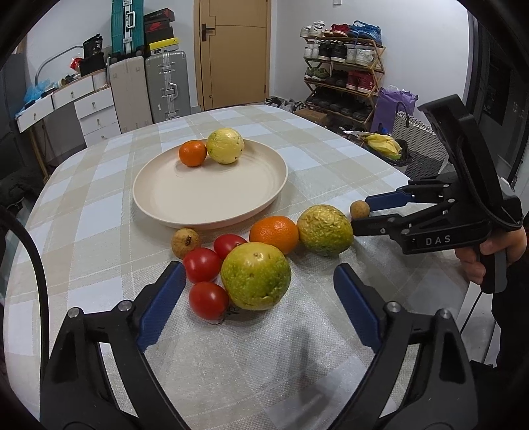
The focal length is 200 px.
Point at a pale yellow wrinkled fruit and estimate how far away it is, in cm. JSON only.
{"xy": [225, 146], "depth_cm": 31.8}
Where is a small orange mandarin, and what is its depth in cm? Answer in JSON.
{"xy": [192, 153], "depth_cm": 32.7}
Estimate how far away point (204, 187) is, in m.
0.301
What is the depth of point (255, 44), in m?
2.574
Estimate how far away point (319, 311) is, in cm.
16.5
